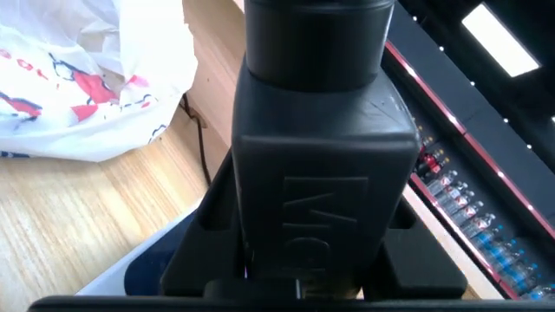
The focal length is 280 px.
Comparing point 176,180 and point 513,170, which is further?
point 513,170

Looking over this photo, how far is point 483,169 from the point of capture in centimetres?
175.1

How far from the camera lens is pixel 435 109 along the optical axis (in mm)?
1801

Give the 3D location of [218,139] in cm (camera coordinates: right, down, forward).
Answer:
(-9.5, -2.9, 47.0)

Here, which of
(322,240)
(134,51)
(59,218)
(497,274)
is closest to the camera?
(322,240)

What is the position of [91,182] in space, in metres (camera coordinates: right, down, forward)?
(-0.130, 0.018, 0.198)

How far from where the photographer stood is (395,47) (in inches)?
75.13

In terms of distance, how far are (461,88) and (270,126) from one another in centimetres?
224.7

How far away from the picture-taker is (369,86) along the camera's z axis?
2.48 inches

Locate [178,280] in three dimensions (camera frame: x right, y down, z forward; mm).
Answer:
(-23, 29, 66)

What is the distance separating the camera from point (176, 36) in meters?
0.298

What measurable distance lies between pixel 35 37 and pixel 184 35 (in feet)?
0.426

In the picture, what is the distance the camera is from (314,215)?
6.4cm

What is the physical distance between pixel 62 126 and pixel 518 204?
2214mm

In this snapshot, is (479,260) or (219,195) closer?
(219,195)

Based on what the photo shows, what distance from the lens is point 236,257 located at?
0.072 metres

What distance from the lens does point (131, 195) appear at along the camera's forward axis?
22.0 centimetres

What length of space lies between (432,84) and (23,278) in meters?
2.169

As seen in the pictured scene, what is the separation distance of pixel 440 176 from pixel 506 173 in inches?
13.51

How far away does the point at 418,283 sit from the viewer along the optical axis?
65 millimetres

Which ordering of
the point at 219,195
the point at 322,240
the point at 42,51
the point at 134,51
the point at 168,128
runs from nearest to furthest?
the point at 322,240
the point at 219,195
the point at 42,51
the point at 134,51
the point at 168,128

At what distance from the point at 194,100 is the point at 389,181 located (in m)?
0.483

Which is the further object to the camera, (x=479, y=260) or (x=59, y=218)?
(x=479, y=260)
